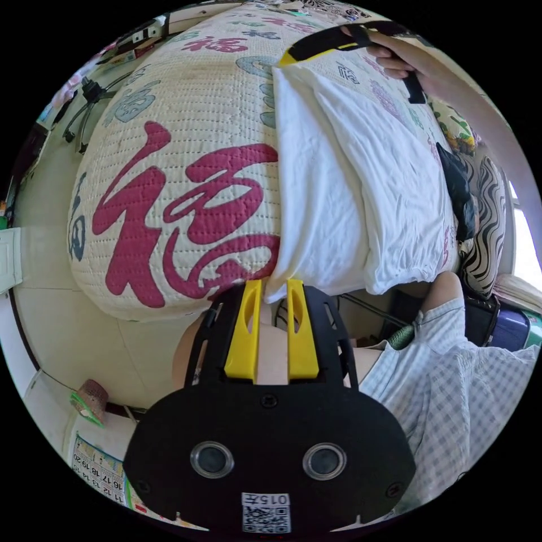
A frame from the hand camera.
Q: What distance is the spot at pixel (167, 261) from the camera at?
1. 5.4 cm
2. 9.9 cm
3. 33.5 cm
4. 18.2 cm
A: 2
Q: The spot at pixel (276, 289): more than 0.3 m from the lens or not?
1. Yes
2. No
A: 2
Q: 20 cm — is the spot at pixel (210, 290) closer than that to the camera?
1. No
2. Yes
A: 2
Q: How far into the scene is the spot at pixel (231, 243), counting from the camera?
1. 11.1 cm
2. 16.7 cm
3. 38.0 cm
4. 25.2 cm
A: 1
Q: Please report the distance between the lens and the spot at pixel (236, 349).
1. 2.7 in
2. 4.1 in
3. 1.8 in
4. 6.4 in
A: 1
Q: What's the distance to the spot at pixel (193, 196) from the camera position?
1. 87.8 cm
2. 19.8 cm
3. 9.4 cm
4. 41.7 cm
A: 3
